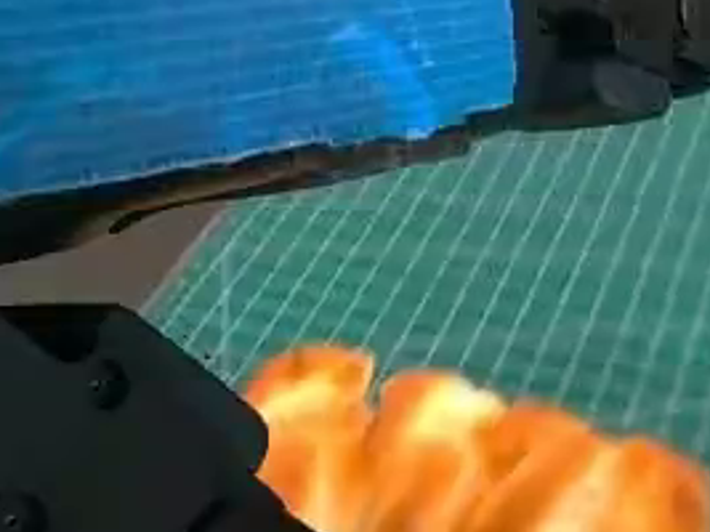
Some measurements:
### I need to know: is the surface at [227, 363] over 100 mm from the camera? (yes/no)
Yes

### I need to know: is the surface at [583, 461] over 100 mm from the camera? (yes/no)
Yes

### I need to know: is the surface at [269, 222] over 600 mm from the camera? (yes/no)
No

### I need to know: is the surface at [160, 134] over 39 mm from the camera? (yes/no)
Yes

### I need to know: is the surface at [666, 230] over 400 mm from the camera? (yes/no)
No

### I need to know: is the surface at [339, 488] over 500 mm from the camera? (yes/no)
No

